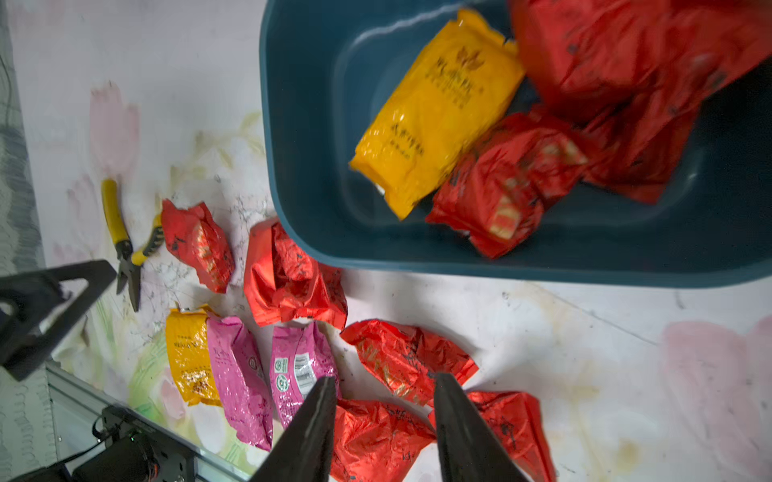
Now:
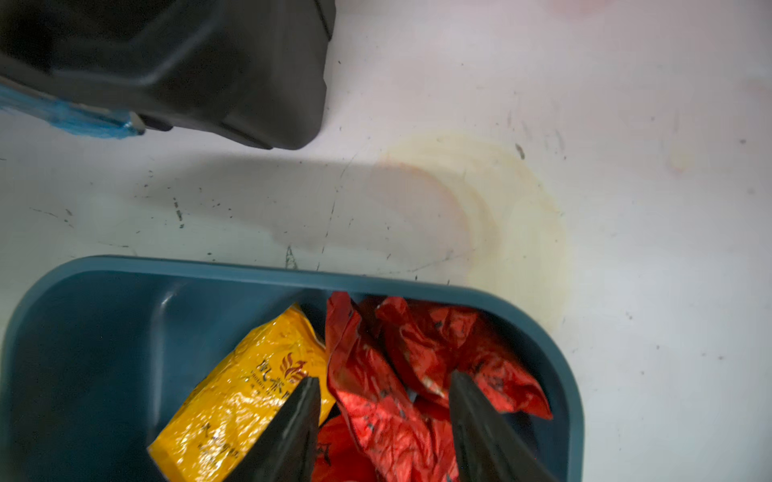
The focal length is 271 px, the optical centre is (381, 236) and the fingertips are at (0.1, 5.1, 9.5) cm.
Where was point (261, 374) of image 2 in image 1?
[439, 70]
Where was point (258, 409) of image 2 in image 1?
[440, 103]
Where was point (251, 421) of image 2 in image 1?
[434, 117]
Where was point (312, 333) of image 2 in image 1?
[486, 25]
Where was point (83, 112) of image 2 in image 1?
out of view
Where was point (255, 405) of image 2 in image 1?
[436, 99]
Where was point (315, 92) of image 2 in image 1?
out of view
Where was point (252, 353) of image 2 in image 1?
[430, 55]
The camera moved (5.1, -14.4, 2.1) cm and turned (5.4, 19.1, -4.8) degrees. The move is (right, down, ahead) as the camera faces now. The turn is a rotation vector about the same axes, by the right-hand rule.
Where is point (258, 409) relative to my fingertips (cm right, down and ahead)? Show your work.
Match in image 1: (440, 103)
Lens distortion: small
Without the rotation = (440, 103) rotated by (-5.4, -19.1, 4.8) degrees = (357, 137)
Parallax in y = 137 - 409 = -272 px
Pixels from centre = 137 - 236 = -99 px
Depth = (focal length · move down - pixels from centre · move ahead) / parallax = (271 · (-14.4) - (-99) · 2.1) / (-272) = (-3902.4 - (-207.9)) / (-272) = -3694.5 / (-272) = 13.6 cm
Right of the camera ≈ -6.2 cm
Down from the camera ≈ 8.2 cm
From the fingertips = (right, down, depth) - fingertips = (-6.2, 8.2, 13.6) - (0.1, 5.1, 9.5) = (-6.3, 3.1, 4.1) cm
If I closed now, would that point be between the fingertips? no
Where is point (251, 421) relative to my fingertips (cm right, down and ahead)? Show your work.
Match in image 1: (434, 117)
Lens distortion: small
Without the rotation = (434, 117) rotated by (-5.4, -19.1, 4.8) degrees = (351, 149)
Parallax in y = 149 - 421 = -272 px
Pixels from centre = 149 - 236 = -87 px
Depth = (focal length · move down - pixels from centre · move ahead) / parallax = (271 · (-14.4) - (-87) · 2.1) / (-272) = (-3902.4 - (-182.7)) / (-272) = -3719.7 / (-272) = 13.7 cm
Right of the camera ≈ -6.6 cm
Down from the camera ≈ 8.8 cm
From the fingertips = (right, down, depth) - fingertips = (-6.6, 8.8, 13.7) - (0.1, 5.1, 9.5) = (-6.7, 3.7, 4.2) cm
If I closed now, would that point be between the fingertips? no
